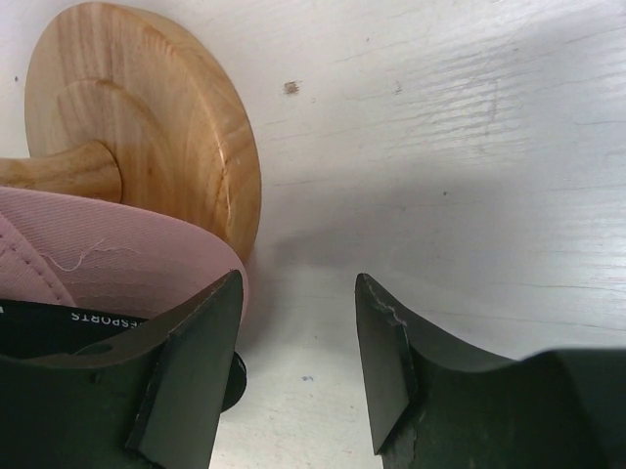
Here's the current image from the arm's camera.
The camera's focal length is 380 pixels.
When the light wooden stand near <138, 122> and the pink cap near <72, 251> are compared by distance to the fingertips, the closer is the pink cap.
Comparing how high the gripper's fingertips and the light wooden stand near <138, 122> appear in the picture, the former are lower.
